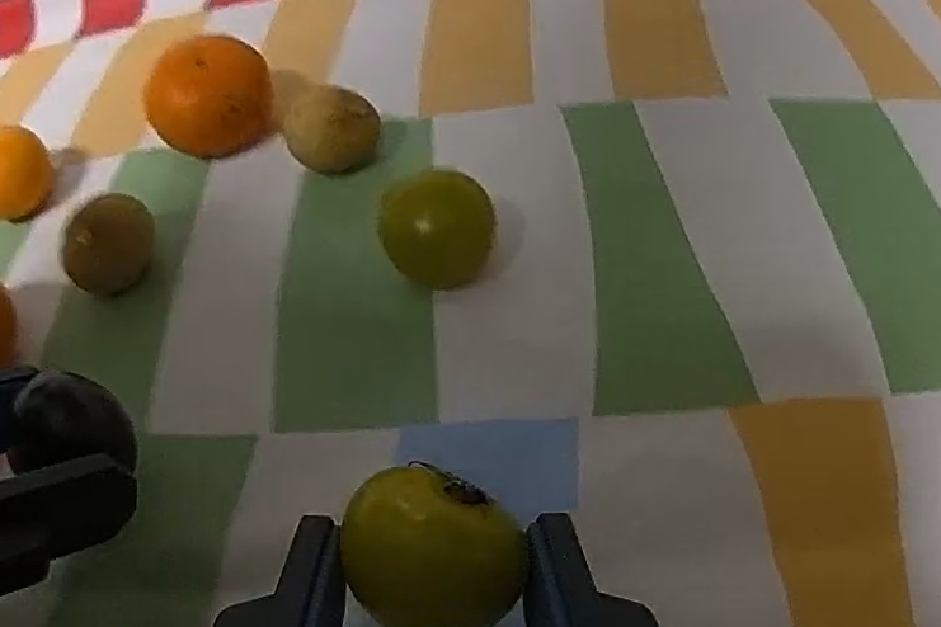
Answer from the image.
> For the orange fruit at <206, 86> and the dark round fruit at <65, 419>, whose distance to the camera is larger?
the orange fruit
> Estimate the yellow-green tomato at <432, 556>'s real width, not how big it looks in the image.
0.029m
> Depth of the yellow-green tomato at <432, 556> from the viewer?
0.108m
